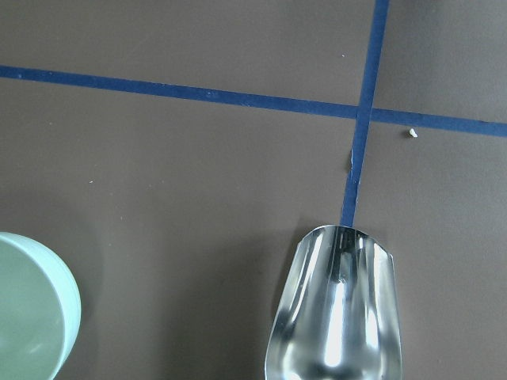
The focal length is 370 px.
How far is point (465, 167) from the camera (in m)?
0.278
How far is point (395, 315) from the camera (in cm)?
27.9
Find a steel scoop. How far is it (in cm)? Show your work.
Position in the image: (335, 332)
Edges: (280, 302), (396, 302)
Span in pixels = 396 − 280 = 116 px
True span ≈ 8.9 cm
Distance = focal length × true span / span in pixels = 370 × 8.9 / 116 = 28.4 cm
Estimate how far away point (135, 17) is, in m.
0.297
